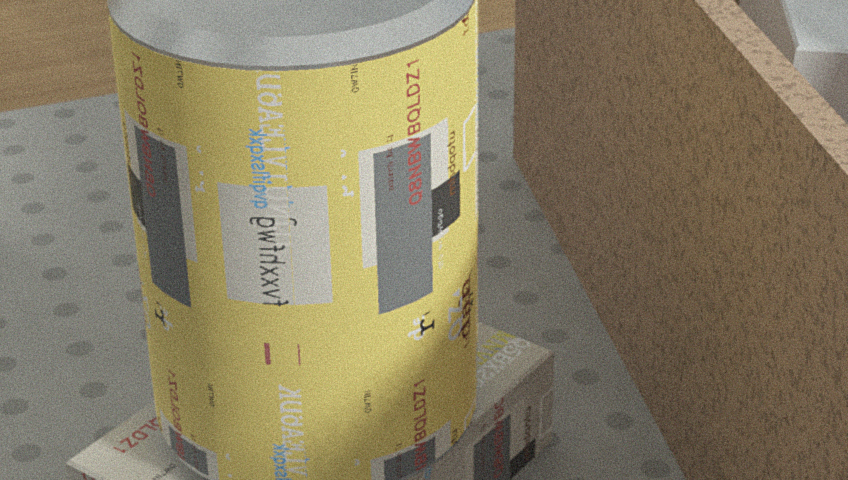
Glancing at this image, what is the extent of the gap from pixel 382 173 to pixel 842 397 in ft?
0.317

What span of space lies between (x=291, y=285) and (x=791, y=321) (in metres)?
0.100

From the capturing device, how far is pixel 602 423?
0.442m

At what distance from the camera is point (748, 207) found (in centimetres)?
35.8

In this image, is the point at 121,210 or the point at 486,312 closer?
the point at 486,312

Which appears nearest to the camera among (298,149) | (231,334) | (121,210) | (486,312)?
(298,149)

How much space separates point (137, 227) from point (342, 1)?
0.224 feet

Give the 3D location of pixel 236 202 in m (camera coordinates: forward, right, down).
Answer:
(0.331, -0.036, -0.007)

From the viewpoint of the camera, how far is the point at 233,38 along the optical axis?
1.038 feet

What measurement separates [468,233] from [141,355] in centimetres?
14.5

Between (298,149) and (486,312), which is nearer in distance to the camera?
(298,149)

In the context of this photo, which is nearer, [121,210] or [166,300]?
[166,300]

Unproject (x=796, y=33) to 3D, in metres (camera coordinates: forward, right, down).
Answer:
(0.418, 0.091, -0.050)

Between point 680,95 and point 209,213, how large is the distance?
0.391 feet

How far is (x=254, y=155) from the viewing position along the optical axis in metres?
0.324

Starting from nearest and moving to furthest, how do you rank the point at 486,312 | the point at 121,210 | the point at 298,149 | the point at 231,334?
the point at 298,149 → the point at 231,334 → the point at 486,312 → the point at 121,210

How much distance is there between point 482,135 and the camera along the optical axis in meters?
0.580

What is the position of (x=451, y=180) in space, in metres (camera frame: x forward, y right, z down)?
(0.346, 0.006, -0.012)

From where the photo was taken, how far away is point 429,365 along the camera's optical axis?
1.188 feet

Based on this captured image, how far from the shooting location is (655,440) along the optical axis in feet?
1.431

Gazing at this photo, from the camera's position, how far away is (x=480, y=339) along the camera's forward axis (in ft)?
1.393

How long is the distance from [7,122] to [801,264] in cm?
34.2

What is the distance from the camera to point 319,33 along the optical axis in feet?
1.038
